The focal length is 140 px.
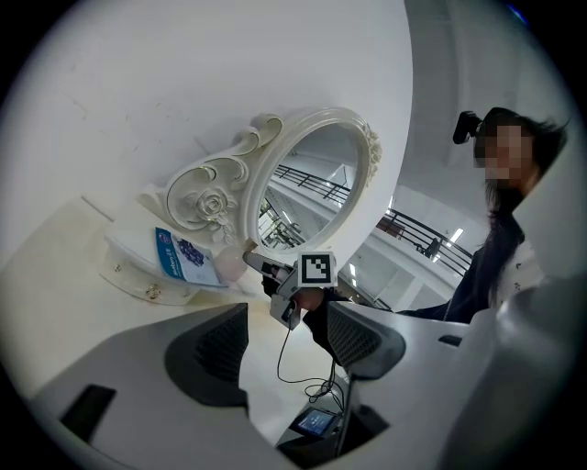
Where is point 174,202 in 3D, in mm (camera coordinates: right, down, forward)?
(-222, -60, 210)

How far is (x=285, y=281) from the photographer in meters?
0.252

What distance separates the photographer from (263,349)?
0.303m

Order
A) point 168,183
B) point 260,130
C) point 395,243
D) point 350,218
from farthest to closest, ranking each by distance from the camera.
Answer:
point 395,243
point 350,218
point 260,130
point 168,183

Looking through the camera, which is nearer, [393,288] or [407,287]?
[407,287]

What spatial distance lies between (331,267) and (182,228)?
30.5cm

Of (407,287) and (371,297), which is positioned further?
(371,297)

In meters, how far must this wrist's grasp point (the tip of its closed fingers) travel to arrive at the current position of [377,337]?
0.070

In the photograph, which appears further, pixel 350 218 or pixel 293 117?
pixel 350 218

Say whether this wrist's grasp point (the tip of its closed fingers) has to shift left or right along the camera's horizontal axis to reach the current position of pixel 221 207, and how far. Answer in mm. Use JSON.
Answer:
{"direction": "left", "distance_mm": 155}

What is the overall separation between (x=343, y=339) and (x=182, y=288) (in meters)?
0.247

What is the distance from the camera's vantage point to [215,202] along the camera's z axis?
0.834 ft

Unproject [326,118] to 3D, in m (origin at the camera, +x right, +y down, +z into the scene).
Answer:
(0.089, -0.307, 0.300)

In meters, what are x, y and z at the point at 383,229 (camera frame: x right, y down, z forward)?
(2.181, -0.100, 2.954)

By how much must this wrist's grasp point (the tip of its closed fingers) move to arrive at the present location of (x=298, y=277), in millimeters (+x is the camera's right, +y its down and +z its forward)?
(2, 24, 128)

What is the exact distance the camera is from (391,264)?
2613 mm

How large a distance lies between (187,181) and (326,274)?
30.5 cm

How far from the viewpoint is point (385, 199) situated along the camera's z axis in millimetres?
1020

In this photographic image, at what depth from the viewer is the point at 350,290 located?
212.87 inches

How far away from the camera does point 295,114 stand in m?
0.259

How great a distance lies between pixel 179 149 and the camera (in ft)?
0.594

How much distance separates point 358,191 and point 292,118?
482 mm

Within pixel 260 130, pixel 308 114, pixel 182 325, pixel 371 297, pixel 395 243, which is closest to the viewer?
pixel 182 325

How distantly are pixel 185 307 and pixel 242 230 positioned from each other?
21.7 cm

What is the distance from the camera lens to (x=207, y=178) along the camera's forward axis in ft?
0.761

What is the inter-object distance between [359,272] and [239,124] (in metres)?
5.159

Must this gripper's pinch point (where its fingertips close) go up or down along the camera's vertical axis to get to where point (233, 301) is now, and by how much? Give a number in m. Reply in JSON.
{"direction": "down", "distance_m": 0.149}
